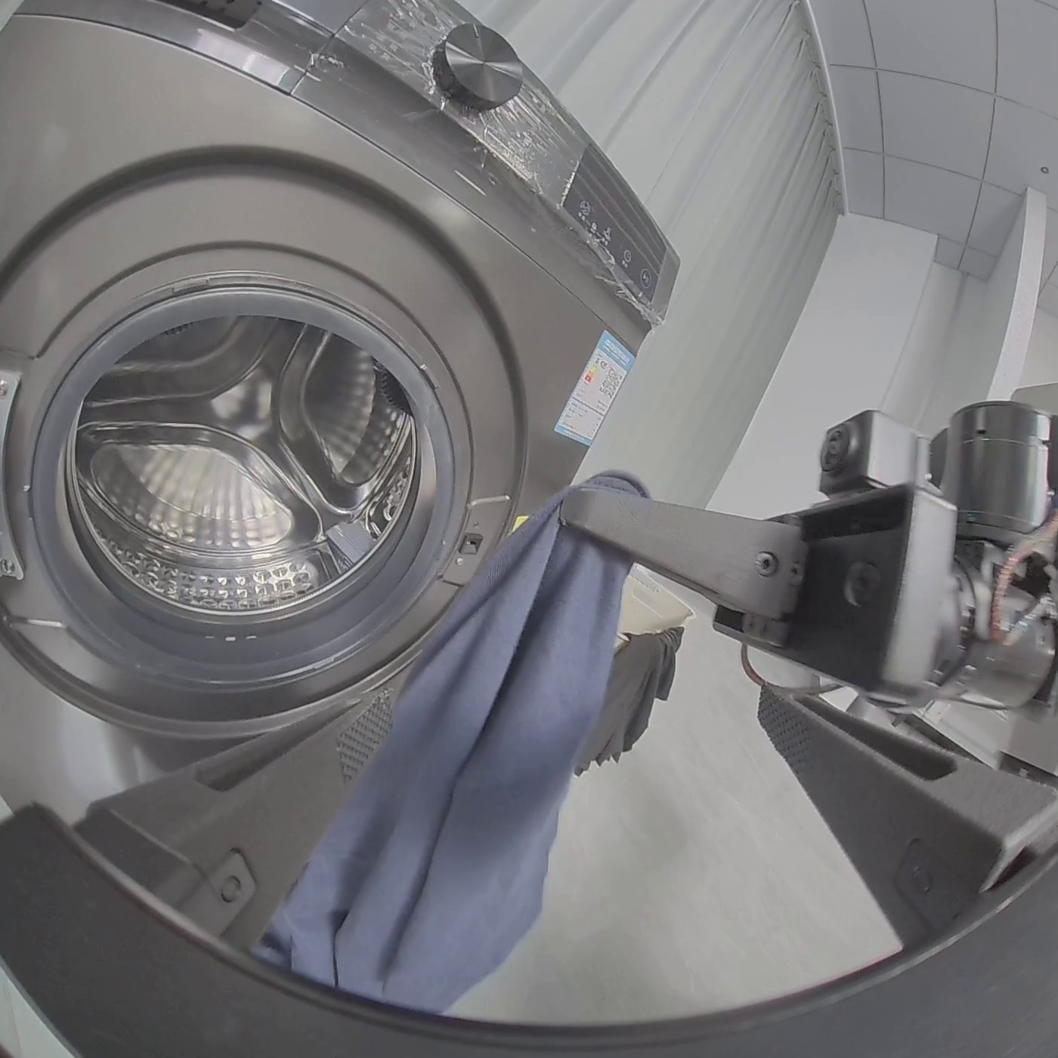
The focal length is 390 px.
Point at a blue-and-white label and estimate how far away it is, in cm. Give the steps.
Location: (610, 362)
Edge pixels: (570, 438), (621, 342)
Size in pixels = sqrt((621 - 570)^2 + (438 - 342)^2) = 109 px
Physical size: about 11.4 cm
Depth = focal length * physical size / size in pixels = 390 * 11.4 / 109 = 40.8 cm
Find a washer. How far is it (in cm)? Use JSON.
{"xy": [288, 265], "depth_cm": 17.7}
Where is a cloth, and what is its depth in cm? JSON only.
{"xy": [640, 676], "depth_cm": 62.2}
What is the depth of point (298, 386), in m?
0.436
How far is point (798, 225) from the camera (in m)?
1.673
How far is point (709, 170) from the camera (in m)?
1.065
